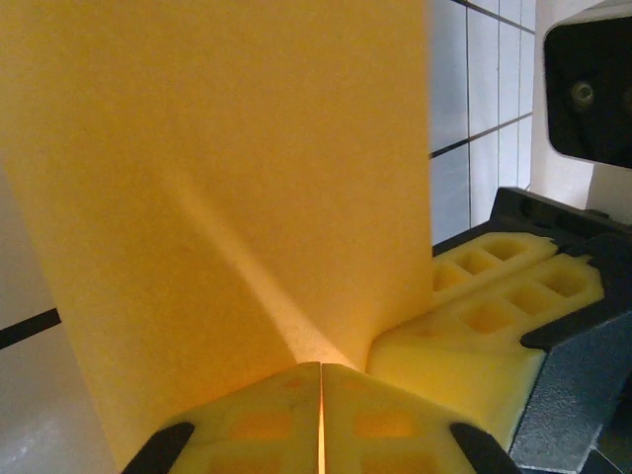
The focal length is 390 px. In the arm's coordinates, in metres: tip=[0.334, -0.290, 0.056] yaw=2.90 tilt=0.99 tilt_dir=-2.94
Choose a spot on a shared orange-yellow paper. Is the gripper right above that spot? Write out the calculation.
Shared orange-yellow paper: at (227, 178)
Spot straight below the gripper: (198, 341)
Offset right in the image ~ -0.014 m, ignoring height (the point only appears right of the landing spot because of the viewpoint)
Offset up in the image ~ 0.048 m
Image right, in the arm's axes = (cos(yaw), sin(yaw)) = (cos(2.90), sin(2.90)) = (-0.971, 0.239)
Image up, in the arm's axes = (-sin(yaw), cos(yaw)) = (-0.239, -0.971)
Move = offset right * image right + offset up * image up = -0.014 * (-0.971, 0.239) + 0.048 * (-0.239, -0.971) = (0.002, -0.050) m
Goal = tip + move = (0.334, -0.290) + (0.002, -0.050) = (0.336, -0.340) m
Distance to move = sqrt(0.002**2 + (-0.050)**2) = 0.050 m
Lined up (within 0.02 m)? 0.050 >= 0.02, so no
